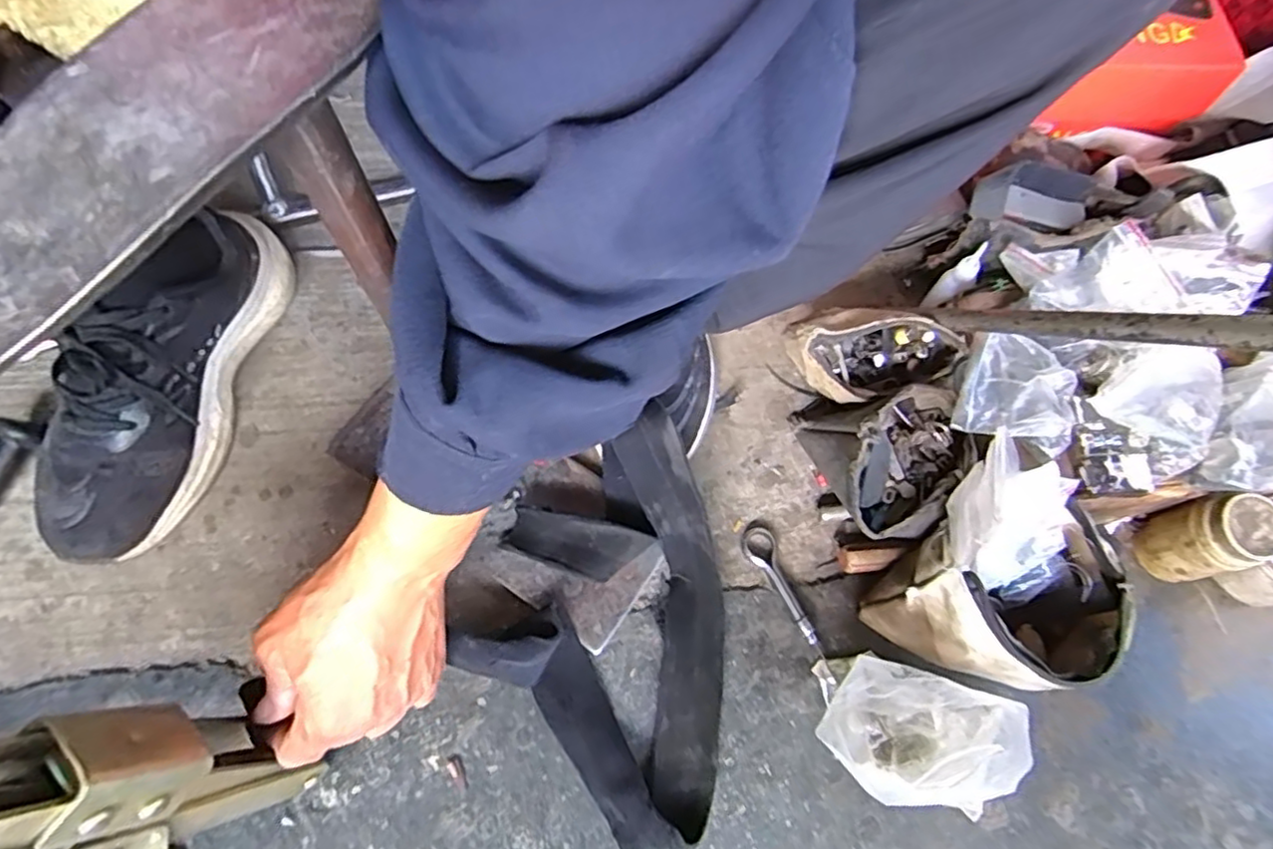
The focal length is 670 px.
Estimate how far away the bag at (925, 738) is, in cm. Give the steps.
Opposite edges: (826, 698), (1033, 765)
Physical span ≈ 13.3 cm
Apparent span = sqrt((1033 - 826)^2 + (765 - 698)^2) = 218 px
Depth = focal length * physical span / apparent span = 670 * 13.3 / 218 = 40.9 cm
